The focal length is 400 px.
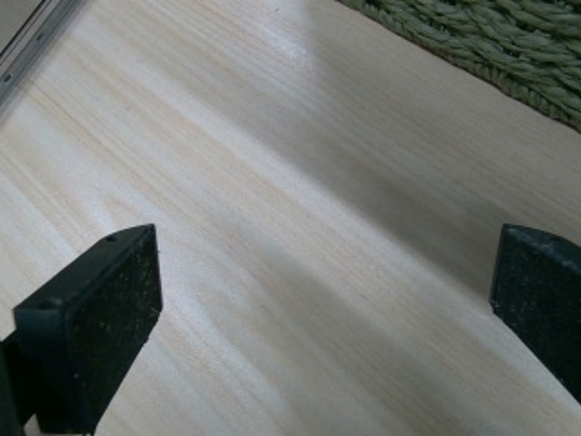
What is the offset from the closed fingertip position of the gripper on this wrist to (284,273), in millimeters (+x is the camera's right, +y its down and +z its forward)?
(-11, 12, 18)

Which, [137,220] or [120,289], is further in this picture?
[137,220]

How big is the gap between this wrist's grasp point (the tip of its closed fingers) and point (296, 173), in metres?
0.03

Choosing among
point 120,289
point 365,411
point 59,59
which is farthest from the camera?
point 59,59

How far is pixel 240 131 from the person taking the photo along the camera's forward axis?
14.5 cm

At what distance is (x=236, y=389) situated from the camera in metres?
0.12

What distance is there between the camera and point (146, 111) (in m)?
0.15

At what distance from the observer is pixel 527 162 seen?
4.87 inches

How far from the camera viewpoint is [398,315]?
12.1 cm

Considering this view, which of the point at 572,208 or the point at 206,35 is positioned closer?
the point at 572,208

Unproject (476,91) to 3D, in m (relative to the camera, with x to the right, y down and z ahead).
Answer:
(0.062, -0.042, 0.131)

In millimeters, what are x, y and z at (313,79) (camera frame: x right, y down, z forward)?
(8, -51, 144)

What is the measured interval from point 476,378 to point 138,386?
4.18 inches

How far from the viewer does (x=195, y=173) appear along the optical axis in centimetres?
14.4

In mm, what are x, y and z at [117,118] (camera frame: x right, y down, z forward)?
(-69, -39, 156)

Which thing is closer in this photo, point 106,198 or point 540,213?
point 540,213

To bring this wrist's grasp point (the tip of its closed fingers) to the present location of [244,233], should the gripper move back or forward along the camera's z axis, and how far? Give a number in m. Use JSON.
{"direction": "forward", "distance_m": 0.024}

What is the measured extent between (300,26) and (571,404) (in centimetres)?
15.0

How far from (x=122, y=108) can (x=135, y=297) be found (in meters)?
0.10

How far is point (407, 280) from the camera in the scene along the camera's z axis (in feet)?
0.40

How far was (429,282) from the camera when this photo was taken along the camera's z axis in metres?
0.12

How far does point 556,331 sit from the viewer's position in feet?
0.24

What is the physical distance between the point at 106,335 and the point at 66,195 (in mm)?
104

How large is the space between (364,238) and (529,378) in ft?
0.20

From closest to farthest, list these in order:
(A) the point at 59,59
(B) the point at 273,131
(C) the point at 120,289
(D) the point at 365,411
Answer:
(C) the point at 120,289
(D) the point at 365,411
(B) the point at 273,131
(A) the point at 59,59

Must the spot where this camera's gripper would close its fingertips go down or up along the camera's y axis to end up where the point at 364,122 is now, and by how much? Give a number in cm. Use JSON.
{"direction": "up", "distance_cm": 3.9}

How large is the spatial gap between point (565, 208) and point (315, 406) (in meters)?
0.10
